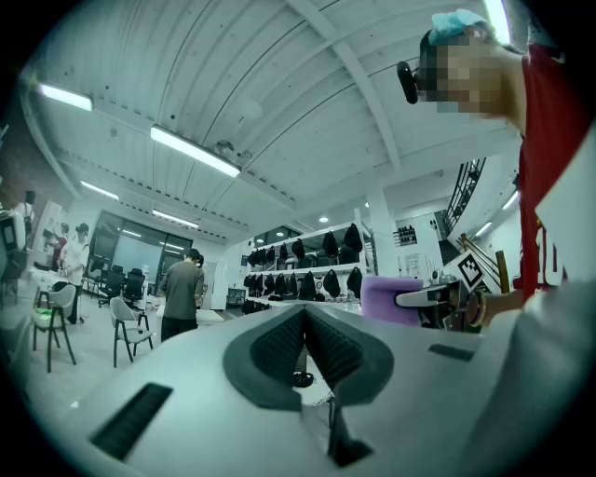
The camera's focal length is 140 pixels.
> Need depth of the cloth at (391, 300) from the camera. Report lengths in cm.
Close to 21.7 centimeters.
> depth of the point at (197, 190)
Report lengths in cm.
About 243.9 centimeters from the camera.
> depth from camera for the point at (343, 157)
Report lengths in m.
Maybe 1.798 meters.
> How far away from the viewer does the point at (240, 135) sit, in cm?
Estimated at 146.3 centimeters.
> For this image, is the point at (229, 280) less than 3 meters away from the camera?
no
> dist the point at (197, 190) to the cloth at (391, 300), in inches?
I'd say 132.4 inches.
